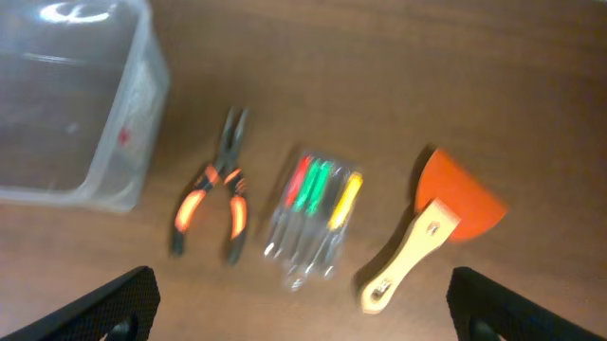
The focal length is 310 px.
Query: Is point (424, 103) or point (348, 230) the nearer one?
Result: Point (348, 230)
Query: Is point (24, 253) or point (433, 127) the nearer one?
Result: Point (24, 253)
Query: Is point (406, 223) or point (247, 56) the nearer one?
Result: Point (406, 223)
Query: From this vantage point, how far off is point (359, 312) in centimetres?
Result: 29.4 cm
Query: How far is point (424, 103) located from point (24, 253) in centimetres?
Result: 44.8 cm
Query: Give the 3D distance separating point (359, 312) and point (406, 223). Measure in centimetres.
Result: 10.2 cm
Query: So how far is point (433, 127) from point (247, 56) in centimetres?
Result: 24.1 cm
